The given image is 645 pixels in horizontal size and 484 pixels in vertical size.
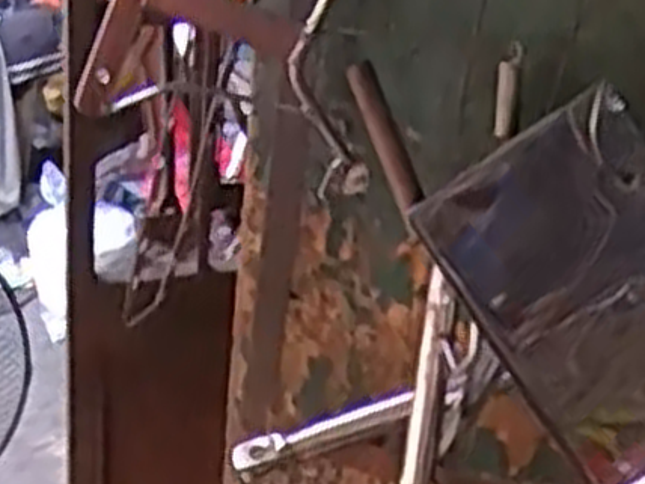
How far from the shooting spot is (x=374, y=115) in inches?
28.88

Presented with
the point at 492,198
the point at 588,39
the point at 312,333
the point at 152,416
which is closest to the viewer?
the point at 492,198

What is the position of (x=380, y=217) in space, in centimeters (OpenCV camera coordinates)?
(4.2, -1.8, 87.9)

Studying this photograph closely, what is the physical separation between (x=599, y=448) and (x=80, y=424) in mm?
568

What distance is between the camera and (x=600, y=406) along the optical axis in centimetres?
76.5

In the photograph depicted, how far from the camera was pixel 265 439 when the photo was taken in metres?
0.87

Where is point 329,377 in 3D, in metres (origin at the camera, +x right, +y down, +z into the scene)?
(0.005, 0.105, 0.946)

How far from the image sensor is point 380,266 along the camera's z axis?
0.90 m

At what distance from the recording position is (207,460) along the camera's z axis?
1.19 metres

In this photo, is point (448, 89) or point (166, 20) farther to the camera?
point (166, 20)

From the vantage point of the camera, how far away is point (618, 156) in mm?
703

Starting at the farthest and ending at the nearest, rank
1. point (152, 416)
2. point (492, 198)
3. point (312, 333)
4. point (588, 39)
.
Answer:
point (152, 416) > point (312, 333) > point (588, 39) > point (492, 198)

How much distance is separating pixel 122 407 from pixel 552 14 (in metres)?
0.59

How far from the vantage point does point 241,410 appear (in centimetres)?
92.7

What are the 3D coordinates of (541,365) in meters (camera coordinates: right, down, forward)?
(0.132, 0.075, 0.753)

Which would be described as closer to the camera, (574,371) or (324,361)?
(574,371)

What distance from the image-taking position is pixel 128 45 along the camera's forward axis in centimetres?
94.2

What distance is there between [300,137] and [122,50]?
22.3 cm

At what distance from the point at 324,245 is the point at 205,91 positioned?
0.646ft

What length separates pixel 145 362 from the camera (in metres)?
1.15

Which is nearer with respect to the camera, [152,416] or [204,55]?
[204,55]

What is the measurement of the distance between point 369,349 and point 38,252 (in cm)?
199.2

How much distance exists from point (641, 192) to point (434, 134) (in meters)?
0.16
